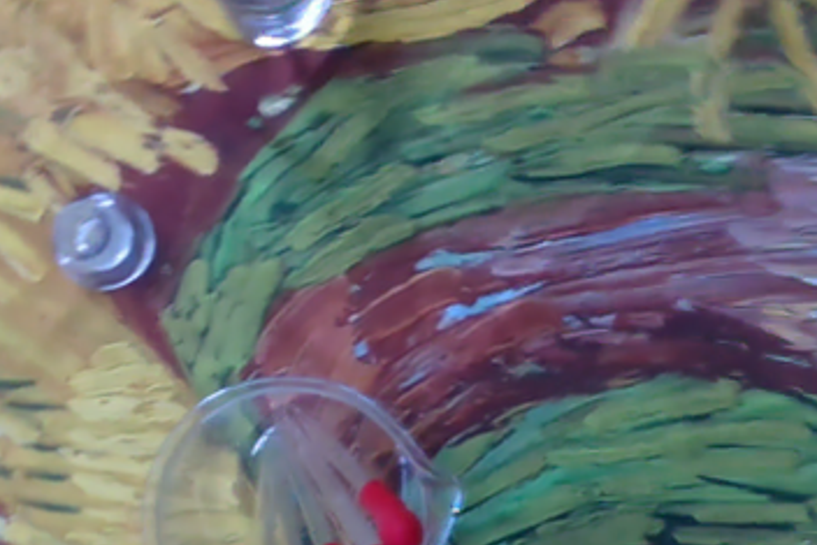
Prompt: For a two-finger grasp, how wide is the small vial?
Response: Something like 4.0 cm.

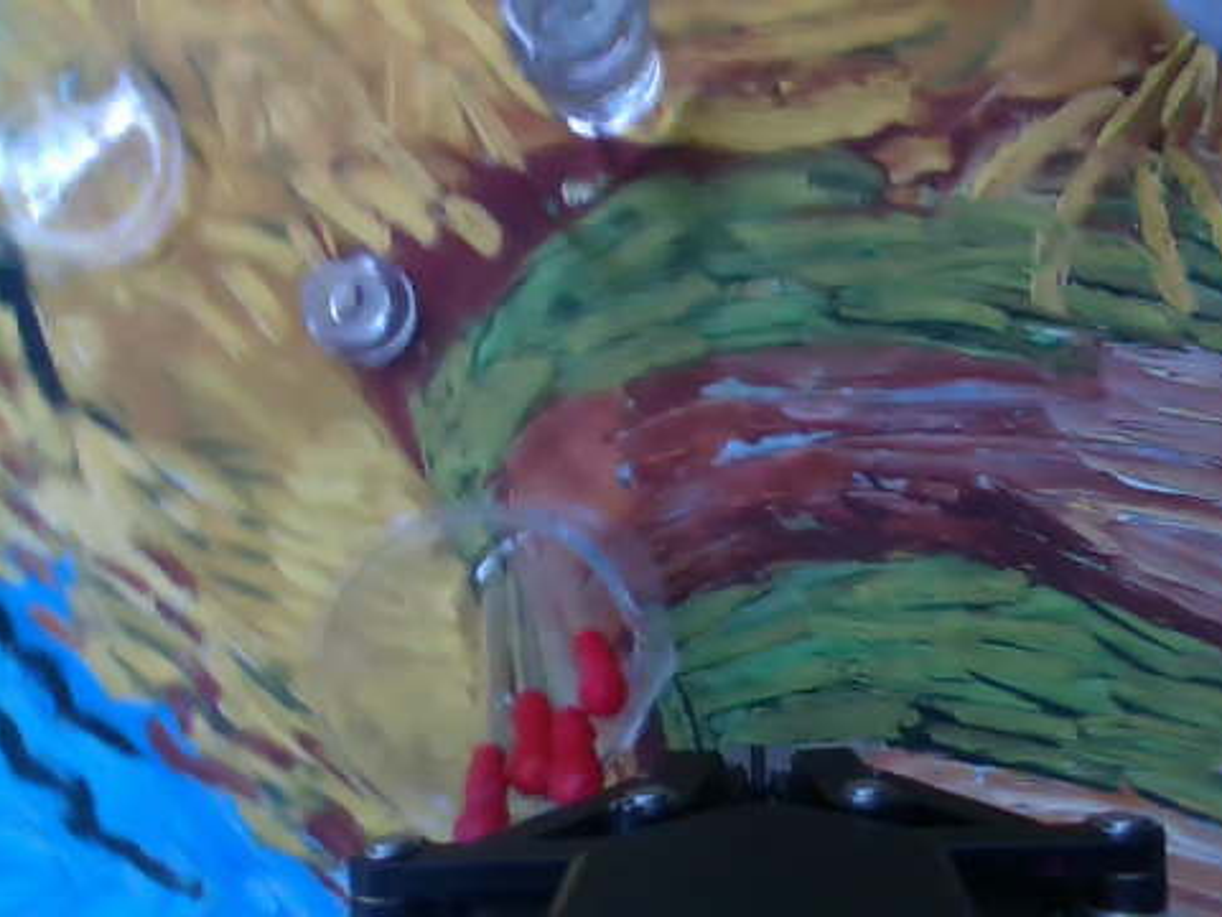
Prompt: For a two-finger grasp, how wide is the cap?
Response: Something like 3.8 cm.

